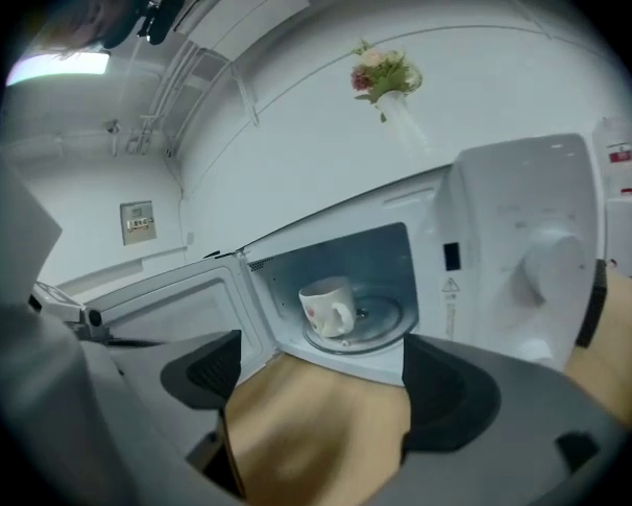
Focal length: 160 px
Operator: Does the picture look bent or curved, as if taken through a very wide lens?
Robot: Yes, it has a strong fisheye look, with curved lines and dark corners.
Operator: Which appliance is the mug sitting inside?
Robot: The mug is inside an open white microwave.
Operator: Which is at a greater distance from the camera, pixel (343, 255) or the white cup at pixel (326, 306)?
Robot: pixel (343, 255)
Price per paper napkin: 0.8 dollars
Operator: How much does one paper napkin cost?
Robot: 0.8 dollars
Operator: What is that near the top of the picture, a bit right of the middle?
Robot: It is a bunch of flowers in a white vase.
